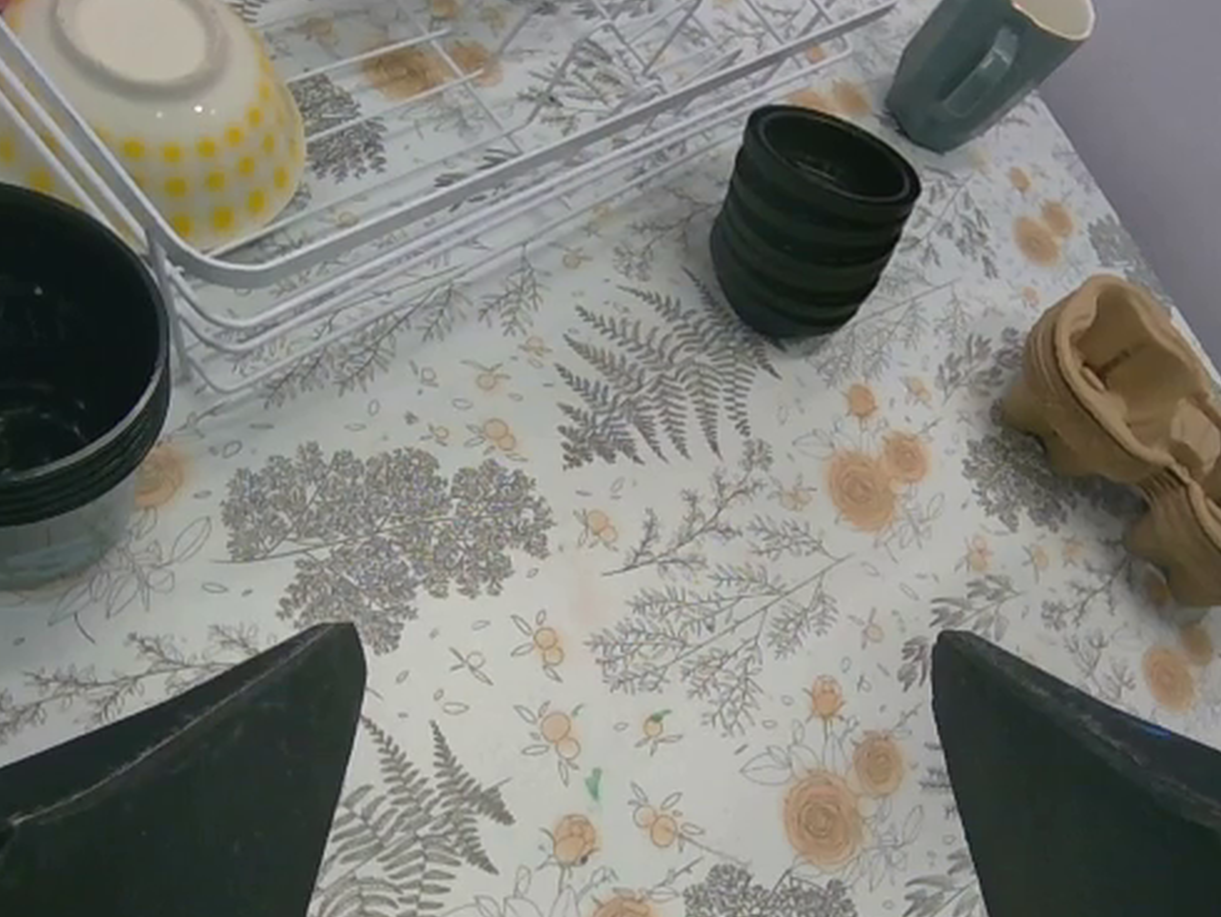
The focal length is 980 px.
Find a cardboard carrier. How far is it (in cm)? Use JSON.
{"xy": [1172, 464], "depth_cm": 52.9}
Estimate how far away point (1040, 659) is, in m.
0.519
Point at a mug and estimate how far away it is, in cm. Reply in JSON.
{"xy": [990, 33], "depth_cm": 56.0}
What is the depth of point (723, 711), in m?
0.426
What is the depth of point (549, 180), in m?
0.495
